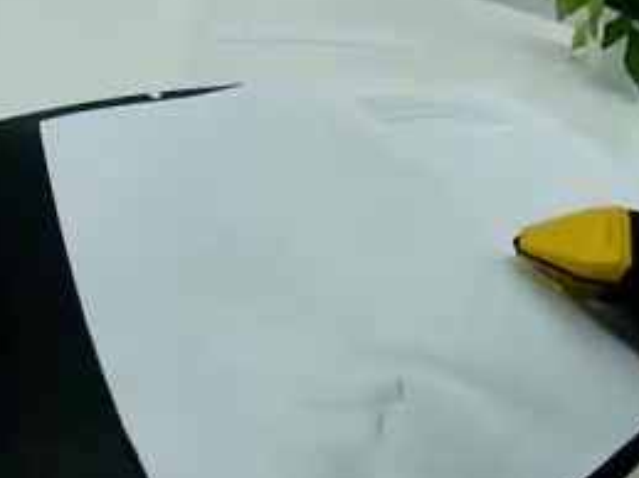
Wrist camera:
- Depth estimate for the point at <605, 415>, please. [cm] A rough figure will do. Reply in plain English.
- From where the picture was taken, the point at <605, 415> is about 16 cm away.
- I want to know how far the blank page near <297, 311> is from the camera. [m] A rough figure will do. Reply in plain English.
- From where the picture was taken, the blank page near <297, 311> is about 0.18 m away.
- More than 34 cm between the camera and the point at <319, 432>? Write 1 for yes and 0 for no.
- 0
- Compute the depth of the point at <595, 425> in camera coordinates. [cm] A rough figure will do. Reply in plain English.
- Along the camera's viewing axis, the point at <595, 425> is 16 cm out.
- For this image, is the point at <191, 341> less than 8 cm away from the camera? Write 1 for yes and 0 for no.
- 0
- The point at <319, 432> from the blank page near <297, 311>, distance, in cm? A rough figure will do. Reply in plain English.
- The real-world distance between the point at <319, 432> and the blank page near <297, 311> is approximately 5 cm.
